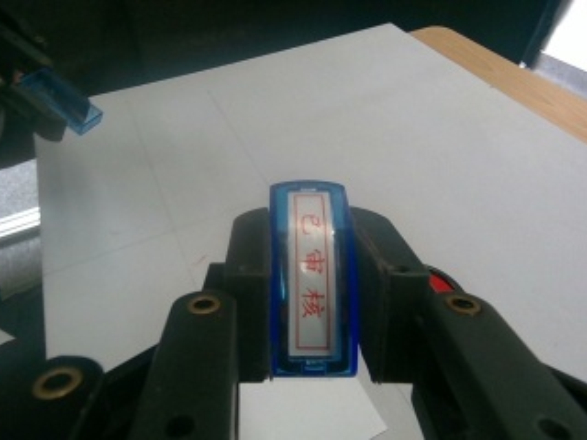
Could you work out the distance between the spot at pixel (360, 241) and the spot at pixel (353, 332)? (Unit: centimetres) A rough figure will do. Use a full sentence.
Going straight from the spot at pixel (360, 241) to the spot at pixel (353, 332) covers 2 centimeters.
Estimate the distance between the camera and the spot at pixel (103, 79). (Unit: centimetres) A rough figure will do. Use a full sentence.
The range from the camera to the spot at pixel (103, 79) is 108 centimeters.
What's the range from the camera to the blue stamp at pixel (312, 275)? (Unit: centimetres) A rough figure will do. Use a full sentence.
The photo places the blue stamp at pixel (312, 275) at a depth of 9 centimeters.
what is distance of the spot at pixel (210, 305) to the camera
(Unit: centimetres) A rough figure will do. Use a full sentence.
Looking through the camera, the spot at pixel (210, 305) is about 7 centimeters away.
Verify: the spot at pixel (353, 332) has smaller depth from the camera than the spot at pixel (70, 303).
Yes.
